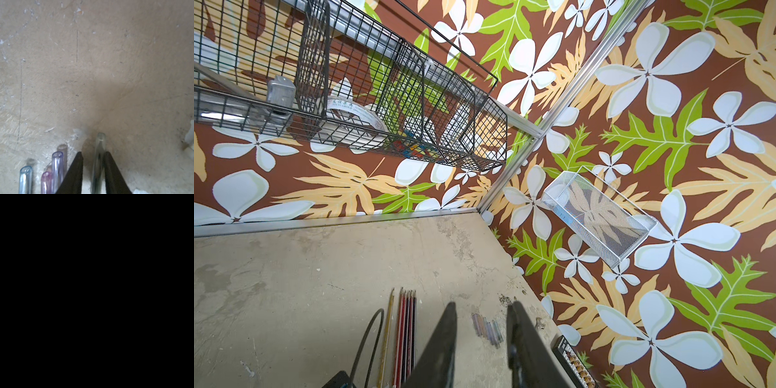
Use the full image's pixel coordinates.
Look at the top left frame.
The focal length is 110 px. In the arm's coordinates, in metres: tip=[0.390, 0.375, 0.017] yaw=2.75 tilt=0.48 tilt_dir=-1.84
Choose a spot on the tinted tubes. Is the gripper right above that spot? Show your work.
Tinted tubes: at (57, 166)
Going straight down, the gripper lands at: (93, 157)
Gap right in the picture ≈ -0.033 m
Gap up in the picture ≈ -0.008 m
Picture right, in the arm's axes = (cos(yaw), sin(yaw)) = (cos(2.75), sin(2.75)) = (-0.924, 0.382)
Picture up, in the arm's axes = (-sin(yaw), cos(yaw)) = (-0.382, -0.924)
Move = gap right * picture right + gap up * picture up = -0.033 * (-0.924, 0.382) + (-0.008) * (-0.382, -0.924) = (0.034, -0.005) m
Target = tip + move = (0.390, 0.375) + (0.034, -0.005) = (0.424, 0.370) m
Length of the move = sqrt(0.034^2 + (-0.005)^2) = 0.034 m
Lined up (within 0.02 m)? 0.034 >= 0.02, so no
